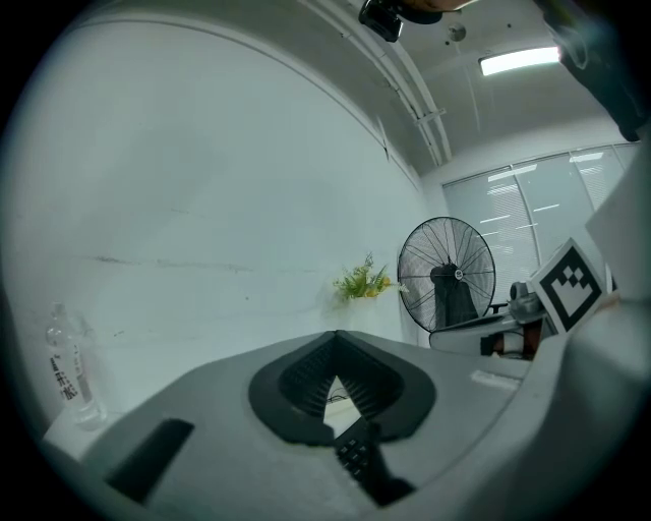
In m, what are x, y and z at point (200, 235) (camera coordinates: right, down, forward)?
(-0.260, -0.048, 0.259)

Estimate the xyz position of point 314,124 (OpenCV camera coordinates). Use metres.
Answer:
(-0.060, -0.595, 0.551)

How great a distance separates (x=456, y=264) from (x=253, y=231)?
1145 mm

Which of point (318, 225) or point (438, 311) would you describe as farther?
point (438, 311)

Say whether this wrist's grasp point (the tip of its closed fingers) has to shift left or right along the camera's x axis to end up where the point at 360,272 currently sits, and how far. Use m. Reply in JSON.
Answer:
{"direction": "right", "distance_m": 0.087}

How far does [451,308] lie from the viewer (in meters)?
0.851

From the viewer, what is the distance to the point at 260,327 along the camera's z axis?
1.044ft

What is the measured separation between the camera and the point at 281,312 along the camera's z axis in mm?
357

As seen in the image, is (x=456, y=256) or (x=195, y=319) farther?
(x=456, y=256)

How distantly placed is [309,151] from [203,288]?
556 mm

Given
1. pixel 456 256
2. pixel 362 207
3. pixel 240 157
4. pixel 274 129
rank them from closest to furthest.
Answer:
pixel 240 157 < pixel 274 129 < pixel 362 207 < pixel 456 256

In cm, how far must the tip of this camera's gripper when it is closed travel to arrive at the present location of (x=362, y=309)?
50.2

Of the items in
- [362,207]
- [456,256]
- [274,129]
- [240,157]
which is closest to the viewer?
[240,157]

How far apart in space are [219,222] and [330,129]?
692 mm

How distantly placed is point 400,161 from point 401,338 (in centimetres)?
167.5

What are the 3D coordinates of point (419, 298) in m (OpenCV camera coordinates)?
(0.576, 0.251, 0.873)

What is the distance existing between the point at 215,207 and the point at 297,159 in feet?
1.044

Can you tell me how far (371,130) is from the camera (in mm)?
984

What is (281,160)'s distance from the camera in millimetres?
415

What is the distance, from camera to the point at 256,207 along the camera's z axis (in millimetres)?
352

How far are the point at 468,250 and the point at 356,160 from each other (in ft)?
3.017

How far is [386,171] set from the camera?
39.66 inches

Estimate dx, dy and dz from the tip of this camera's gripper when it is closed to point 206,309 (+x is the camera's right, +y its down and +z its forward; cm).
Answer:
(-24.8, 4.7, 13.9)

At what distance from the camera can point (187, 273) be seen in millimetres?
234

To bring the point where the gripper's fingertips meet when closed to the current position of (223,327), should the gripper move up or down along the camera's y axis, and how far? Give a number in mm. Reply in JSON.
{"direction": "down", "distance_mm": 87}

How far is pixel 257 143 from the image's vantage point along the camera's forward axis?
365 mm
